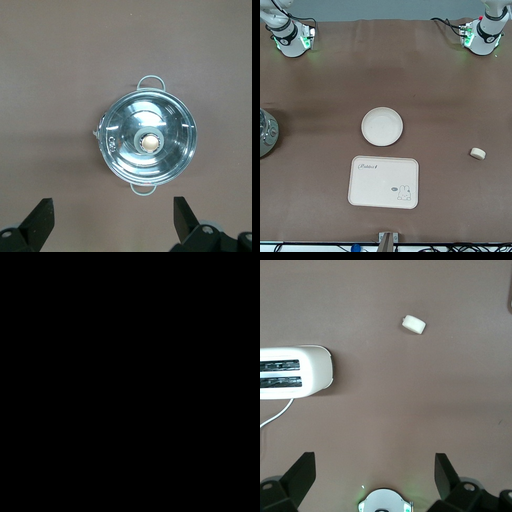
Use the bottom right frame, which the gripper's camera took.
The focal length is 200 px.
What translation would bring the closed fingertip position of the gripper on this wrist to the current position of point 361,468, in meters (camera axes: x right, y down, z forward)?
(-0.077, 0.225, 0.548)

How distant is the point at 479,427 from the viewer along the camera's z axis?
2.164 ft

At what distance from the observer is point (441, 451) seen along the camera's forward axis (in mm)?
682

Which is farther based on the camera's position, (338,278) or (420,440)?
(420,440)

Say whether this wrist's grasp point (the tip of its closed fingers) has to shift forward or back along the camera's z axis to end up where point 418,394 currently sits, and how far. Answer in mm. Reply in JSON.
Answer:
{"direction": "forward", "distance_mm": 487}

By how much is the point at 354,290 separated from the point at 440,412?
1.510ft

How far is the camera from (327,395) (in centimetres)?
67.0

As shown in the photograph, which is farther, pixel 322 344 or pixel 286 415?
pixel 286 415

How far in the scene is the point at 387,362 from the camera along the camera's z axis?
0.64 m

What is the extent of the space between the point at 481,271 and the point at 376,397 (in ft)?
1.57

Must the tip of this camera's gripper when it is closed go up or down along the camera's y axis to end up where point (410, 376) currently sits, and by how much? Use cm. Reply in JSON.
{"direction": "up", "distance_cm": 9.4}

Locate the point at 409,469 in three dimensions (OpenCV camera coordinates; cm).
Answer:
(8.3, 29.1, 70.1)

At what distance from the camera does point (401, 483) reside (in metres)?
0.71

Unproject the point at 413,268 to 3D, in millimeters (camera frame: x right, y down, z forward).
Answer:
(79, -339, 585)

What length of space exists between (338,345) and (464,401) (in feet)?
1.43

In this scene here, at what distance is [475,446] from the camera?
672mm

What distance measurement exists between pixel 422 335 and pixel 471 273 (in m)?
0.22

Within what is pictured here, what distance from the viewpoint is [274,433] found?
707 mm

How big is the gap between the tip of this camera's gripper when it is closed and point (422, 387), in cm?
50.2

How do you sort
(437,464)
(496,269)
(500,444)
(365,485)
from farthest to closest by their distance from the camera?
(365,485) → (500,444) → (496,269) → (437,464)

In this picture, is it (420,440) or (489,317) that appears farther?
(420,440)

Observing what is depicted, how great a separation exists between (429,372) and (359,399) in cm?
24.1

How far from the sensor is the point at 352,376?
65.3 cm

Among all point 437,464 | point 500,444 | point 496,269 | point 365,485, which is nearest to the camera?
point 437,464

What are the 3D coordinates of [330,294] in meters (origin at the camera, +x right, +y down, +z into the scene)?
(-0.166, -0.275, 0.611)

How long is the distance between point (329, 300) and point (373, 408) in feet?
1.18

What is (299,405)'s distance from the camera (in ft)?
2.24
